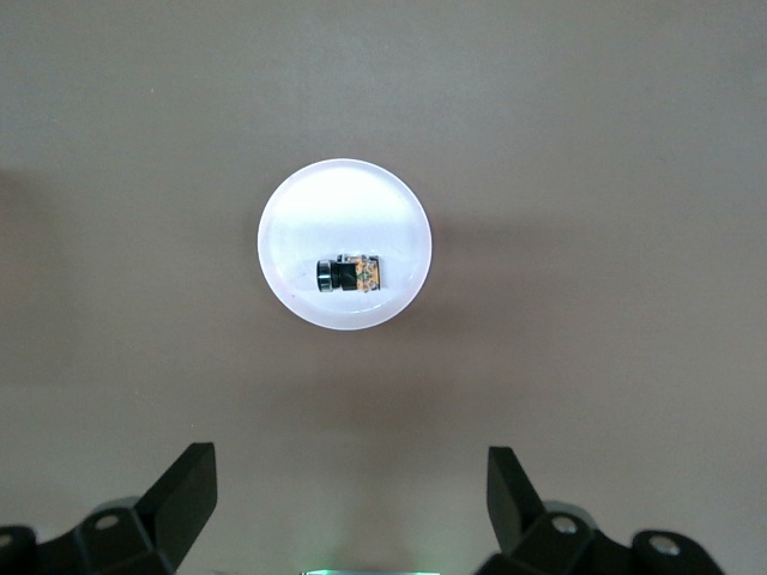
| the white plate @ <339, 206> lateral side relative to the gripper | Left |
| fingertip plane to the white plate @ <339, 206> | 34.8 cm |
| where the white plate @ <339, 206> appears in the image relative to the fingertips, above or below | Above |
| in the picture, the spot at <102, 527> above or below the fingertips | Below |
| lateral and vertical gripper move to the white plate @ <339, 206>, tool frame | Left 3.6 cm, up 10.9 cm |
